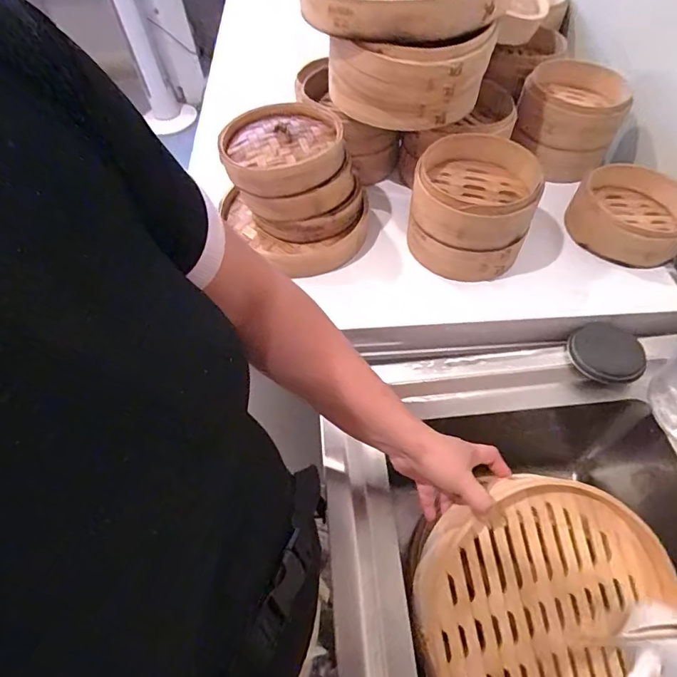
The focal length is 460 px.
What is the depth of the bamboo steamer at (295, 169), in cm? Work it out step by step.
Edge pixels: (221, 163), (350, 164)
Real span ≈ 16.0 cm
Span in the image = √((350 − 221)² + (164 − 163)²) = 129 px
Distance from the camera = focal length × real span ÷ span in the image = 460 × 16.0 ÷ 129 = 57.1 cm
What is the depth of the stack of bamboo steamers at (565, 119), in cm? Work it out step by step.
Edge pixels: (570, 58), (570, 183)
Real span ≈ 18.4 cm
Span in the image = 183 − 58 = 125 px
Distance from the camera = focal length × real span ÷ span in the image = 460 × 18.4 ÷ 125 = 67.7 cm
